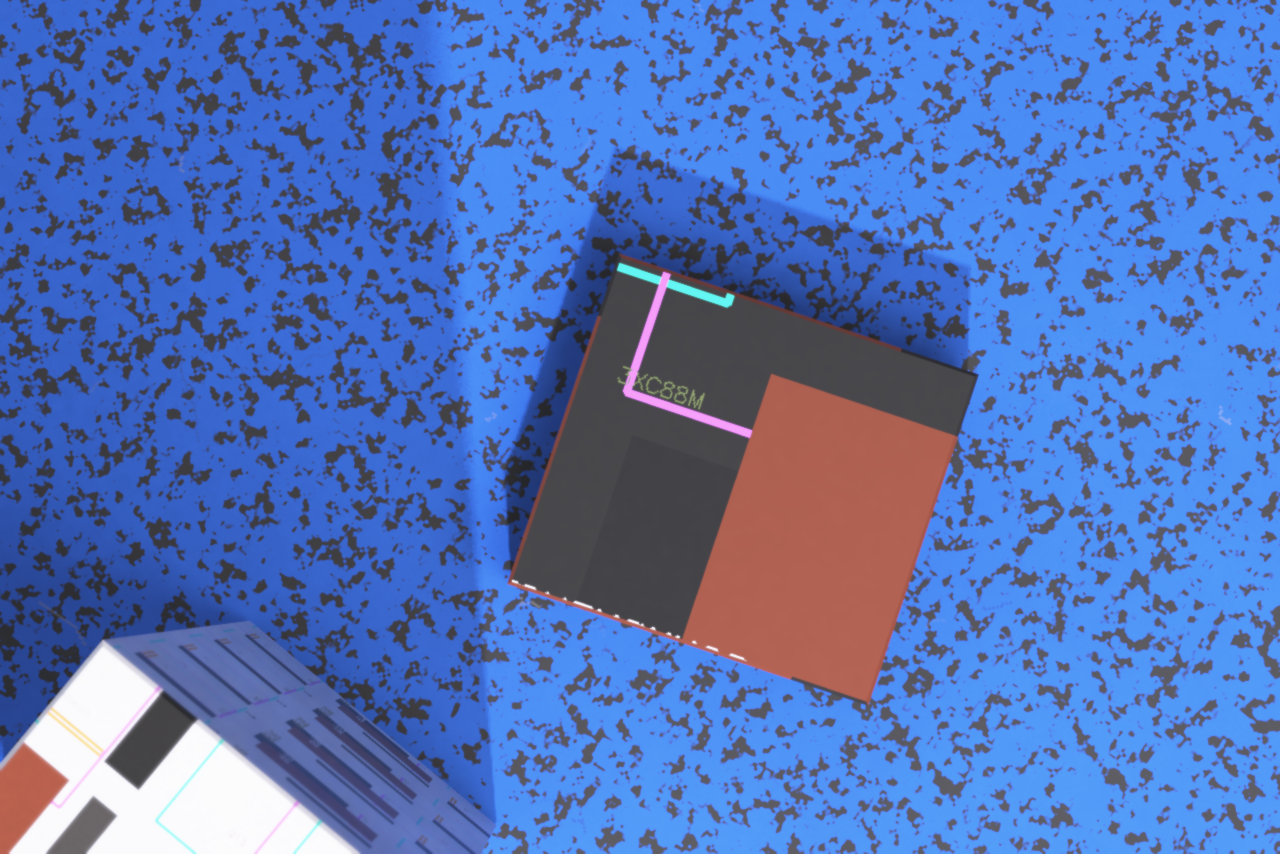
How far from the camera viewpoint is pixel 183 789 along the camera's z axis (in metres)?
0.564

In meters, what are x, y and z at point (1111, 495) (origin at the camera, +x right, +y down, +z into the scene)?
(0.103, 0.015, 0.784)

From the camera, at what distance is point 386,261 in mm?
786

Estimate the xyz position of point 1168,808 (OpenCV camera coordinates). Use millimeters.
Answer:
(115, 83, 781)

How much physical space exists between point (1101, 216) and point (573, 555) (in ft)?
0.458

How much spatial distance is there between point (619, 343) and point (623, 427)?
0.018 meters

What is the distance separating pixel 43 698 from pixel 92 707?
222mm

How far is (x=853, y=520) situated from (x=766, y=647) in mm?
32

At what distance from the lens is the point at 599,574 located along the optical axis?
0.755m

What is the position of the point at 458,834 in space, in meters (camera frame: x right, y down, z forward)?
(-0.035, 0.080, 0.703)

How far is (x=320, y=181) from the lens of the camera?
30.96 inches

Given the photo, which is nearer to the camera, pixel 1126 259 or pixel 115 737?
pixel 115 737

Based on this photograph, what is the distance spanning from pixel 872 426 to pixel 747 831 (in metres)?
0.095

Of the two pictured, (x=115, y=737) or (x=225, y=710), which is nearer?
(x=115, y=737)

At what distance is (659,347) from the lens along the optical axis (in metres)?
0.757

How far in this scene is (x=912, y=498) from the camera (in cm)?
75.6

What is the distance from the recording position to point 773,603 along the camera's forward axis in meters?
0.755

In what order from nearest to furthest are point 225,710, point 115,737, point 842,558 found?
point 115,737 < point 225,710 < point 842,558

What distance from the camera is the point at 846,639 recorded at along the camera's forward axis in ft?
2.477

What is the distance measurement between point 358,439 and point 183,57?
92 millimetres

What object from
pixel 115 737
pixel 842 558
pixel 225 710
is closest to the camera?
pixel 115 737

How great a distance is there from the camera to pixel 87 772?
564mm
